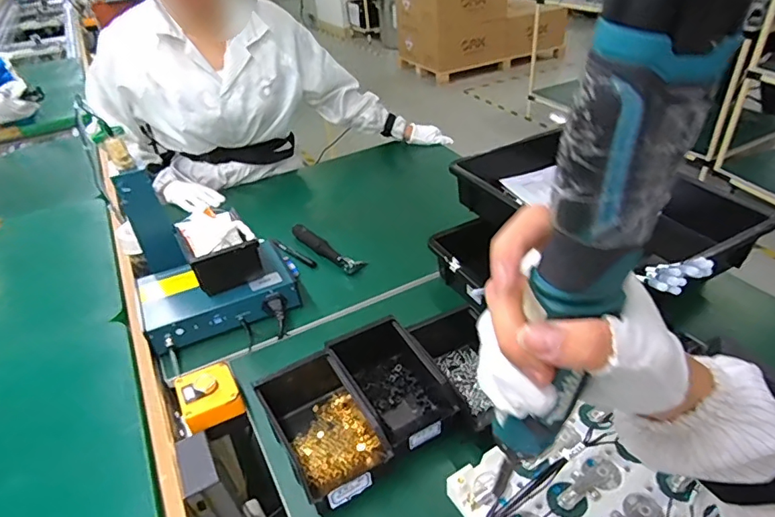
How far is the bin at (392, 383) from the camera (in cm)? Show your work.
Opposite edges: (343, 336), (415, 448)
Physical span parallel to the image plane ≈ 17.4 cm
Apparent span = √((415 − 343)² + (448 − 336)²) = 133 px
Focal length ≈ 490 px
Distance = focal length × physical span ÷ apparent span = 490 × 17.4 ÷ 133 = 64.1 cm
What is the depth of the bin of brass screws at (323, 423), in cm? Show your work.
Opposite edges: (291, 365), (359, 494)
Physical span parallel to the image plane ≈ 17.8 cm
Apparent span = √((359 − 291)² + (494 − 365)²) = 146 px
Distance = focal length × physical span ÷ apparent span = 490 × 17.8 ÷ 146 = 59.7 cm
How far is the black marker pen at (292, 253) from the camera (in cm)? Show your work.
Opposite edges: (272, 241), (317, 267)
Physical span parallel to the image plane ≈ 10.1 cm
Apparent span = √((317 − 272)² + (267 − 241)²) = 52 px
Distance = focal length × physical span ÷ apparent span = 490 × 10.1 ÷ 52 = 95.2 cm
